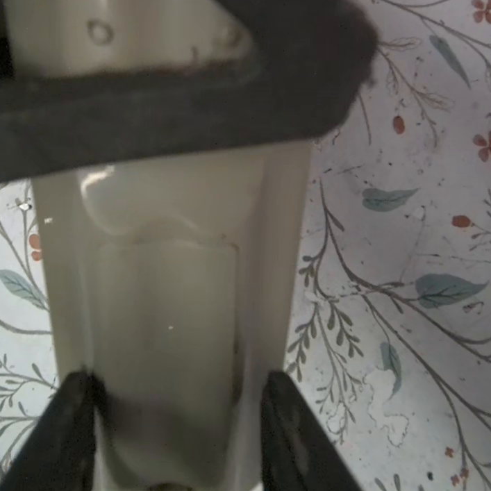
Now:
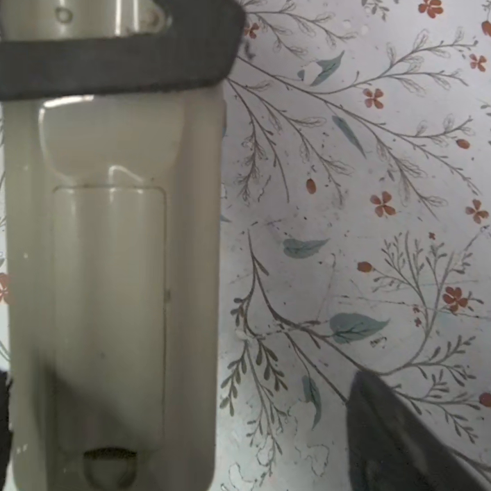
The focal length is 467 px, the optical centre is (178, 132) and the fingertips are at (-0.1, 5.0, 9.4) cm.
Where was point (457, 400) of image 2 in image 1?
out of view
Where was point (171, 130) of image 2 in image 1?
[247, 177]
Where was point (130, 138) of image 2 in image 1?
[195, 190]
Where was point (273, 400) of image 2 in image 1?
[347, 367]
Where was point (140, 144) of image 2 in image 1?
[208, 198]
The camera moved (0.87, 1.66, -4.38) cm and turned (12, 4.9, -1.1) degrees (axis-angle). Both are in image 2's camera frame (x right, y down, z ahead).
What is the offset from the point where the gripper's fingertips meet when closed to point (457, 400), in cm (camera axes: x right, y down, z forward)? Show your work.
Same point in image 1: out of view, so can't triangulate
Depth ≈ 23.8 cm
Right of the camera ≈ 14.3 cm
Down from the camera ≈ 12.9 cm
Offset = (right, down, depth) − fingertips = (14.3, 12.9, 23.8) − (-0.1, 5.0, 9.4) = (14.4, 7.9, 14.4) cm
Between the fingers? no
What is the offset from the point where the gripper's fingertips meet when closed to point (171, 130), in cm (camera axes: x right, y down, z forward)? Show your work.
Same point in image 1: (247, 177)
Lens distortion: small
With the camera's turn undone = (247, 177) rotated by (-12, -4.9, 1.1) degrees = (207, 279)
Parallax in y = 279 − 130 = 149 px
Pixels from centre = 279 − 132 = 147 px
Depth = (focal length × move down − pixels from centre × move ahead) ÷ parallax = (467 × 1.66 − 147 × (-4.38)) ÷ 149 = (775.22 − (-643.86)) ÷ 149 = 1419.08 ÷ 149 = 9.5 cm
Right of the camera = (x − centre x) × depth ÷ focal length = (171 − 178) × 9.5 ÷ 467 = -0.1 cm
Down from the camera = (y − centre y) × depth ÷ focal length = (130 − 132) × 9.5 ÷ 467 = 0.0 cm
Offset = (right, down, depth) − fingertips = (-0.1, 0.0, 9.5) − (-0.1, 5.0, 9.4) = (0.0, -5.0, 0.1) cm
Between the fingers? no
